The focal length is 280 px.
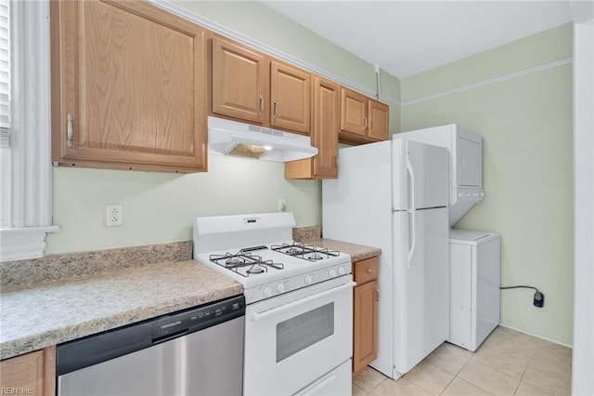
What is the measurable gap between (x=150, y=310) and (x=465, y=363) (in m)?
2.39

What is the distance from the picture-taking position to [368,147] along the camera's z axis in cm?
219

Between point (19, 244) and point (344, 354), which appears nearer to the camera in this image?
point (19, 244)

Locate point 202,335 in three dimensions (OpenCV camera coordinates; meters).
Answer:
(-0.39, 0.57, 1.19)

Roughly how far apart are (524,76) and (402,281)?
7.60 ft

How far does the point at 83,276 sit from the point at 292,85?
66.3 inches

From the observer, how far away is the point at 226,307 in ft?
4.14

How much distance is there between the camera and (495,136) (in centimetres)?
285

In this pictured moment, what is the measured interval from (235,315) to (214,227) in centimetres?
69

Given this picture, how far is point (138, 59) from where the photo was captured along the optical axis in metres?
1.35

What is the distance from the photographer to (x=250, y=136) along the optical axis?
5.38 ft

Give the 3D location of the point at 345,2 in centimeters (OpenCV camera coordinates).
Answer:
(37, -149, 216)

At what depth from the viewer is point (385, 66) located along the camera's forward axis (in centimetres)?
322

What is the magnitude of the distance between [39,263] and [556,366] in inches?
136

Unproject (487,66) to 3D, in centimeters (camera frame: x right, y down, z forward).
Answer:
(192, -132, 287)

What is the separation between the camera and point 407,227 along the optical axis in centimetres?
202

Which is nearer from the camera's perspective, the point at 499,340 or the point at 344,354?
the point at 344,354

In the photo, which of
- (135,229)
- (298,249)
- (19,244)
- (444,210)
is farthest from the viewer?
(444,210)

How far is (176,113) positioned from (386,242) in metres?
1.59

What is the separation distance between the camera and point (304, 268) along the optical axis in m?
1.55

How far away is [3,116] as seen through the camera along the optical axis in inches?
49.5

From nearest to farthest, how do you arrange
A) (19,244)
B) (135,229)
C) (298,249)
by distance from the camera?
1. (19,244)
2. (135,229)
3. (298,249)

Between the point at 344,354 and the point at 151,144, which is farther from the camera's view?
the point at 344,354
